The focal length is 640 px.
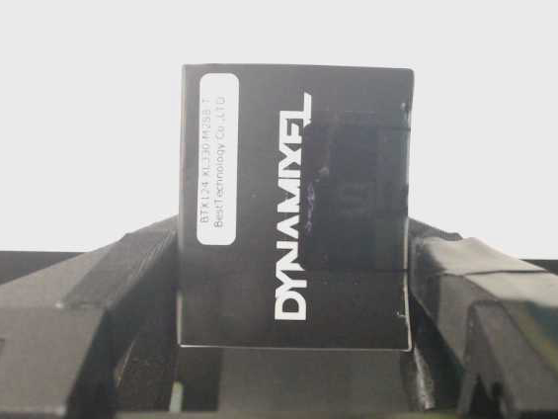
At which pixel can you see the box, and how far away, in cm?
[295, 207], 14.0 cm

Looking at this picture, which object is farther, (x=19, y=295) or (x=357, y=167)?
(x=357, y=167)

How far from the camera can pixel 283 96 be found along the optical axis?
14.0 centimetres

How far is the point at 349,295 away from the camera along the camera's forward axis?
140 millimetres

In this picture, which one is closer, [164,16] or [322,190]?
[322,190]

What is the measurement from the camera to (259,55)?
0.213m

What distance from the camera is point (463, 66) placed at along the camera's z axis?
211 millimetres

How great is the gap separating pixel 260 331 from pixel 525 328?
0.067 m

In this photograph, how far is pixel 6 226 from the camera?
0.218 meters

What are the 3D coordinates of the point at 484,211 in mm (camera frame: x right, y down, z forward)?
(66, 1, 209)

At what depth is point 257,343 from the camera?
14.0 cm

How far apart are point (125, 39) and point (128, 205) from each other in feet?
0.185

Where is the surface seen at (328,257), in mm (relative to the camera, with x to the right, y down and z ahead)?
(11, 10, 140)

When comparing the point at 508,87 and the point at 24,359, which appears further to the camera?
the point at 508,87

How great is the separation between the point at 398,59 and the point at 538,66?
0.045 meters

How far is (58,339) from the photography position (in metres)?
0.078

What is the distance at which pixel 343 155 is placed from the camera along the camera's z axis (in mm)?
141
